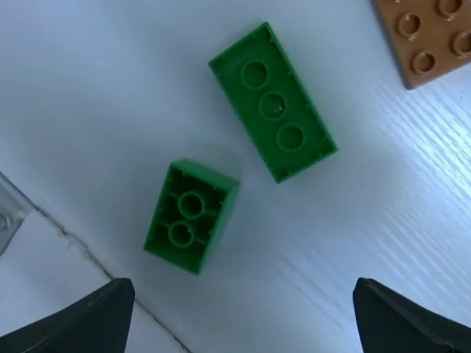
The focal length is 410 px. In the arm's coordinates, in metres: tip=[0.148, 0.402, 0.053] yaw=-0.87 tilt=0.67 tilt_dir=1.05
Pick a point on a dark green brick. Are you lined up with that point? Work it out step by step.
Dark green brick: pixel (258, 77)
Spot straight below the gripper: (276, 242)
Gap right in the picture ≈ -0.007 m
Gap up in the picture ≈ 0.078 m
Picture right, in the arm's axes = (cos(yaw), sin(yaw)) = (cos(-0.87), sin(-0.87)) = (0.645, -0.764)
Picture up, in the arm's axes = (-sin(yaw), cos(yaw)) = (0.764, 0.645)
Move = gap right · picture right + gap up · picture up = -0.007 · (0.645, -0.764) + 0.078 · (0.764, 0.645) = (0.055, 0.056) m
Goal = tip + move = (0.148, 0.402) + (0.055, 0.056) = (0.203, 0.458) m
Distance to move = √(0.055² + 0.056²) = 0.078 m
Lined up (within 0.02 m)? 0.078 ≥ 0.02, so no
